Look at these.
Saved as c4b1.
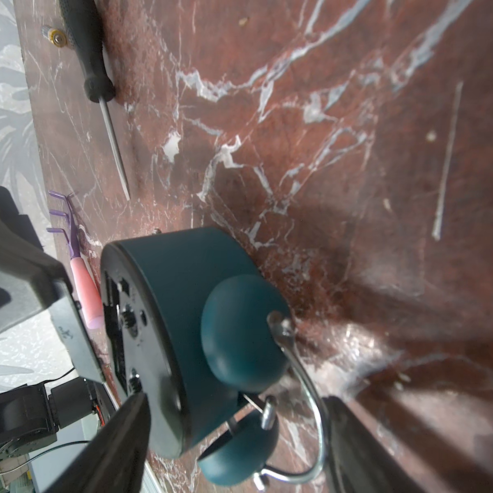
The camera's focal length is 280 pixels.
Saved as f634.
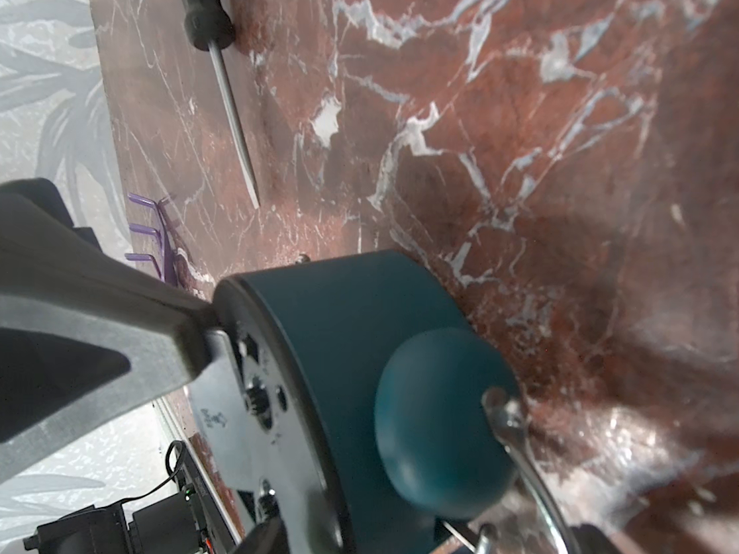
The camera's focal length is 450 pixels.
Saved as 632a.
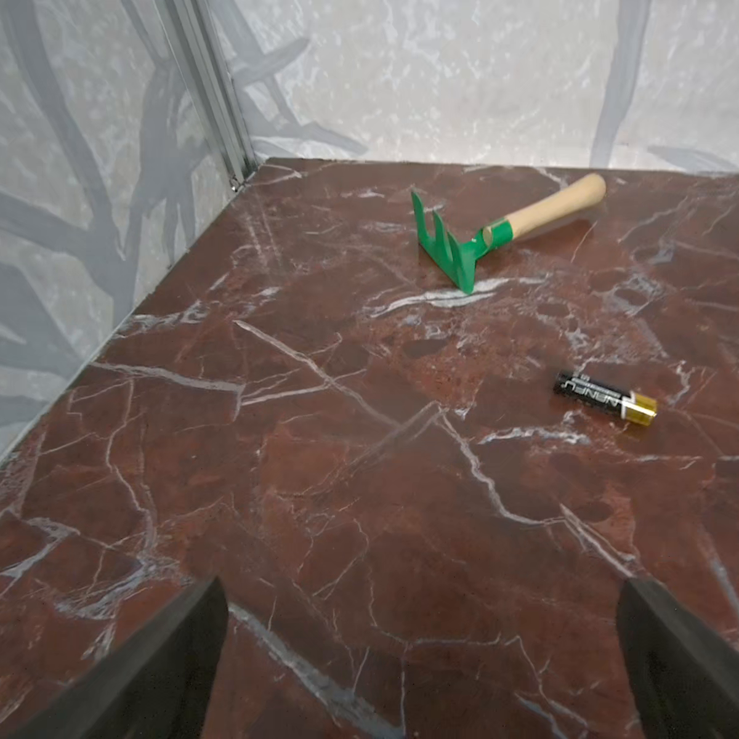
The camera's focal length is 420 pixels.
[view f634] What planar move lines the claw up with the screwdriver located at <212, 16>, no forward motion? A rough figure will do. Left: 10 centimetres; up: 10 centimetres.
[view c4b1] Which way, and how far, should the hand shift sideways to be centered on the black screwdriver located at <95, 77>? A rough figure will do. Left: 10 centimetres.
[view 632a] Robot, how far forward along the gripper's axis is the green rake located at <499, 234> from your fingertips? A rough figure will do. 25 centimetres.
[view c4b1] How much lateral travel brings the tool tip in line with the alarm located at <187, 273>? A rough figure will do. Left: 2 centimetres.
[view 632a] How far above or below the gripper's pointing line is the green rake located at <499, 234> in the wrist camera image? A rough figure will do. Up: 3 centimetres.
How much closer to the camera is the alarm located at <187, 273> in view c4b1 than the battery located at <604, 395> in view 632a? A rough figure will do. 11 centimetres.
